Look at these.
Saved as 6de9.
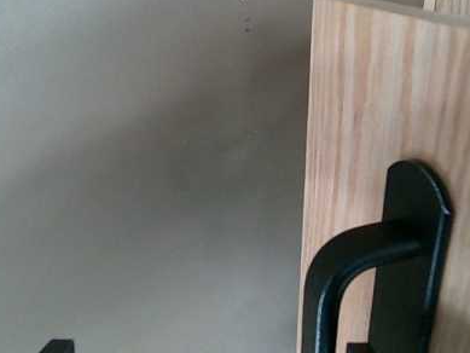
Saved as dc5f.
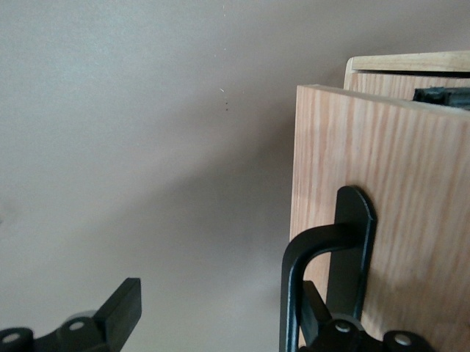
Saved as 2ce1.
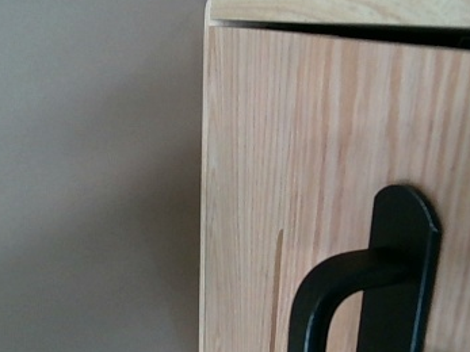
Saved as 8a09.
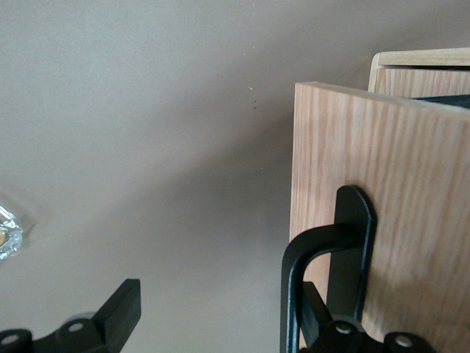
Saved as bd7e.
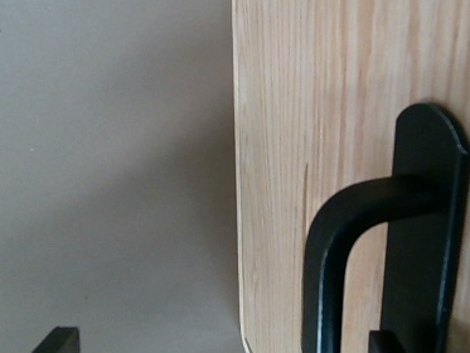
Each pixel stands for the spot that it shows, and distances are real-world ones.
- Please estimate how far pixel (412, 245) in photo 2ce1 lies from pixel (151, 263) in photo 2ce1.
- 28.2 cm
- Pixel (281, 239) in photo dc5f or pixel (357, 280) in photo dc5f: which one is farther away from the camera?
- pixel (281, 239) in photo dc5f
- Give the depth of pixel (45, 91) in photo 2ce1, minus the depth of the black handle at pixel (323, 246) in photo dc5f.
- 20.0 cm
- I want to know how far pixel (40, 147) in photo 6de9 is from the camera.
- 33.8 cm
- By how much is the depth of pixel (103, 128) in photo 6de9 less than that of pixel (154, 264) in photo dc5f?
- 5.8 cm
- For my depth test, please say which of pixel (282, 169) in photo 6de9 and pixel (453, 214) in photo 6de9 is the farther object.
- pixel (282, 169) in photo 6de9
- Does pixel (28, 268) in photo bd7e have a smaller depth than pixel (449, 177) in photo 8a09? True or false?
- false
